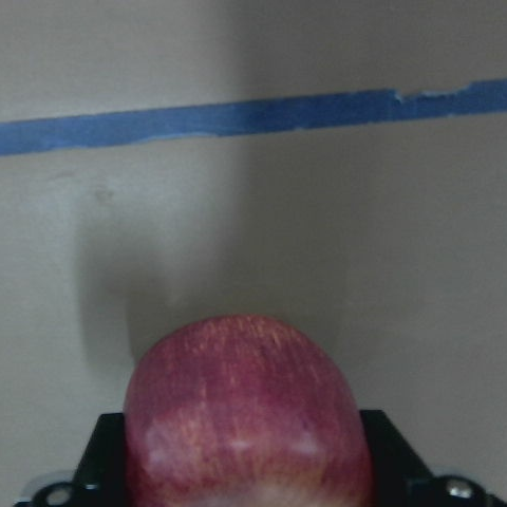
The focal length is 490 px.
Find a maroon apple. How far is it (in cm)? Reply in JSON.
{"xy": [242, 412], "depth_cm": 12.2}
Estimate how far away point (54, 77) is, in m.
0.14
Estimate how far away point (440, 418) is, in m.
0.18
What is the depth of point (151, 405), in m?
0.13
